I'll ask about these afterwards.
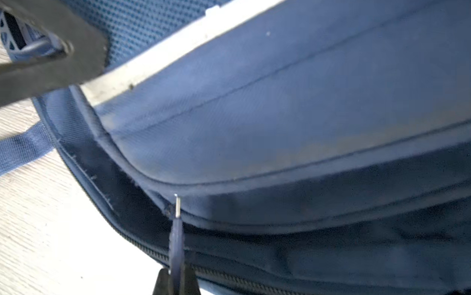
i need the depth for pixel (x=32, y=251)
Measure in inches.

Approx. 7 in

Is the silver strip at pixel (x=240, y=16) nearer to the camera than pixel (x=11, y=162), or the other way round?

The silver strip at pixel (x=240, y=16)

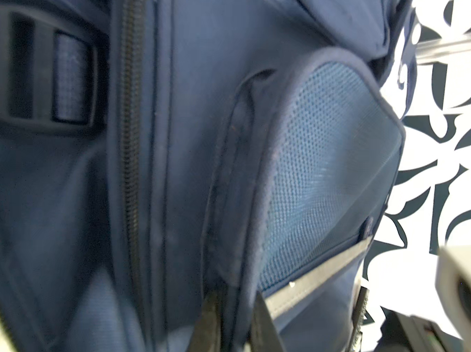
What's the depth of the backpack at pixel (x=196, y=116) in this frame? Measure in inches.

Approx. 3 in

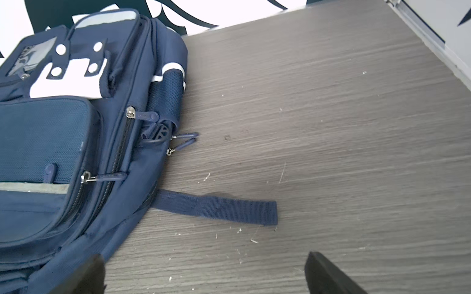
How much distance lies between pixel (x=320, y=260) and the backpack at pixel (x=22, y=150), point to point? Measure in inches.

Approx. 12 in

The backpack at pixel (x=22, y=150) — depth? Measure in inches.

Approx. 8 in

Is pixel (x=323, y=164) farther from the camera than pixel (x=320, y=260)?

Yes

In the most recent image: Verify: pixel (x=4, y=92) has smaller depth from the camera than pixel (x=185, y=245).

No

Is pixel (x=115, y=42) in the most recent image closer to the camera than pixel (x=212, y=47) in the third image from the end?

No

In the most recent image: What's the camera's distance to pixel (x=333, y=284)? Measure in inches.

Approx. 3 in

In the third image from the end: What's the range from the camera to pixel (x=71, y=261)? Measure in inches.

Approx. 7 in

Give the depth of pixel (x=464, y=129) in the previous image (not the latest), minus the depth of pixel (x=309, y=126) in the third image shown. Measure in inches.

12 in

